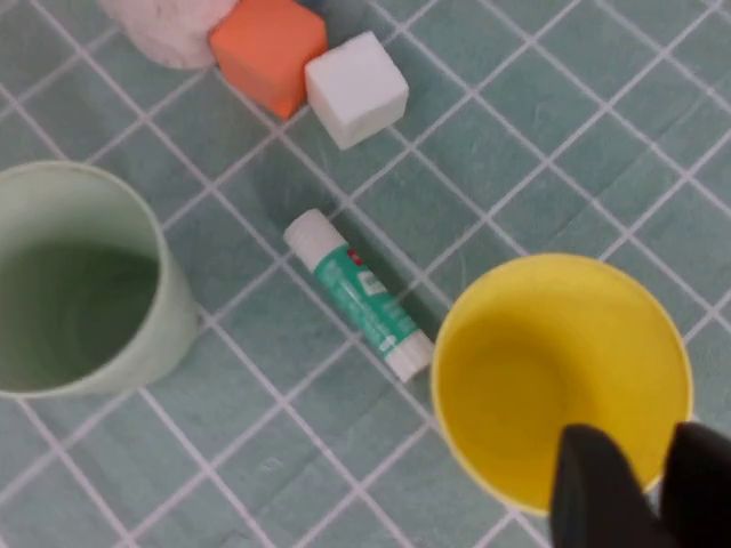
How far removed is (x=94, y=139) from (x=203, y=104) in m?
0.054

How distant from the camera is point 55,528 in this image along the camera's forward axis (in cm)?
28.6

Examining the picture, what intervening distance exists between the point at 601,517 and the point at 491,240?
24.7 centimetres

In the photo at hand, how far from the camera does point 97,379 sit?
0.215 metres

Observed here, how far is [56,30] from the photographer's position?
34.6 cm

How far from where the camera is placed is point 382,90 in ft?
1.030

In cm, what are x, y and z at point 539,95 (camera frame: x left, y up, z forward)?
(-9.1, 9.3, 34.4)

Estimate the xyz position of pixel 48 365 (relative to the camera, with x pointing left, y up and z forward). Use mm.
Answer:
(122, -33, 276)

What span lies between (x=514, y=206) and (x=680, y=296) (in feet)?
0.276

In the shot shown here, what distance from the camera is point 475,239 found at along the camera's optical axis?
1.056 feet

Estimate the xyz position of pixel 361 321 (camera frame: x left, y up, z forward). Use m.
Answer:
(-0.002, -0.017, 0.295)

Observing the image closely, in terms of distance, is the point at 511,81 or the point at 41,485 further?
the point at 511,81

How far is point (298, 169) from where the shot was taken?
0.329 meters

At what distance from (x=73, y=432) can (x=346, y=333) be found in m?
0.123

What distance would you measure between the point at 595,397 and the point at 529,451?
35 millimetres

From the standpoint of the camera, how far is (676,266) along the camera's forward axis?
0.319 m

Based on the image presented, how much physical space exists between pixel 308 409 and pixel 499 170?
0.474ft

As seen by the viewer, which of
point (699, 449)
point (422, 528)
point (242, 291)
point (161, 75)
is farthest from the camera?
point (161, 75)

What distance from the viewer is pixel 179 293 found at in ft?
0.817

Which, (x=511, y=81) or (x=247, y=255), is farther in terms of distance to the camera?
(x=511, y=81)

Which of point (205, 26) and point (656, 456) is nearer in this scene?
point (656, 456)

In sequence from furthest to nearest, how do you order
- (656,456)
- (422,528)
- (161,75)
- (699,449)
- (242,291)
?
(161,75), (242,291), (422,528), (656,456), (699,449)

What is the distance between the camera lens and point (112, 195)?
23.5 centimetres
